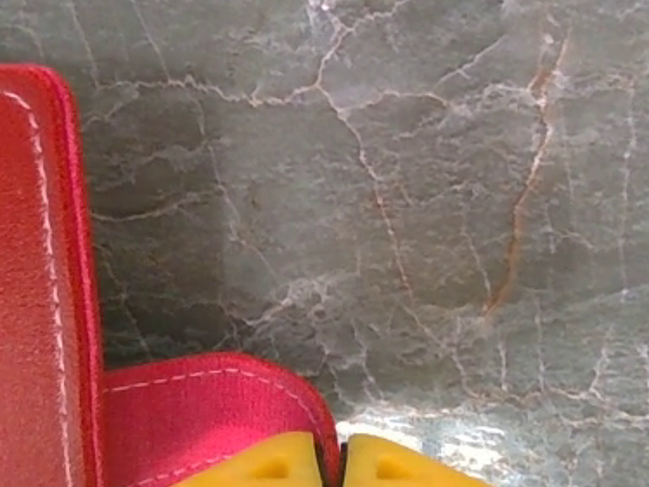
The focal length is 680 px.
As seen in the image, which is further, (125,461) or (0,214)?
(125,461)

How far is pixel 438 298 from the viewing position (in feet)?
0.35

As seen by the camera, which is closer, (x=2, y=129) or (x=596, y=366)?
(x=2, y=129)

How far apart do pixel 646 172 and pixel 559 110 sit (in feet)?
0.05

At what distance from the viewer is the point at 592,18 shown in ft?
0.30

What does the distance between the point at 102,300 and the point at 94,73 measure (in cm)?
3.6

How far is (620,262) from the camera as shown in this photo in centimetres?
10.1

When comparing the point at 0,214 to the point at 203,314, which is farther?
the point at 203,314

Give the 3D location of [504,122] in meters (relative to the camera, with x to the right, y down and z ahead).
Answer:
(0.026, -0.018, 0.097)

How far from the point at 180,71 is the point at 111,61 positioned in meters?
0.01

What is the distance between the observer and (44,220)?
3.27 inches

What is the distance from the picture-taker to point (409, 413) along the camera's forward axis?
11.1 cm

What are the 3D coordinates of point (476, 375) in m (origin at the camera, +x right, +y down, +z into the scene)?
(0.024, 0.021, 0.108)

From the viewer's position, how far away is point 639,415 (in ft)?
0.35

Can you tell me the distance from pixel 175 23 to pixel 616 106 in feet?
0.21

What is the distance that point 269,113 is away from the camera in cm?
10.1

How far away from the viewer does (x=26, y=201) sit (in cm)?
8.3

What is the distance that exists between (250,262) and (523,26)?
54 mm

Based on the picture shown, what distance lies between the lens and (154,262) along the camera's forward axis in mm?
109

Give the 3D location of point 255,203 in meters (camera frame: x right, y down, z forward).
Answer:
(-0.011, -0.006, 0.105)

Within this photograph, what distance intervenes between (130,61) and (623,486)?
4.06 inches
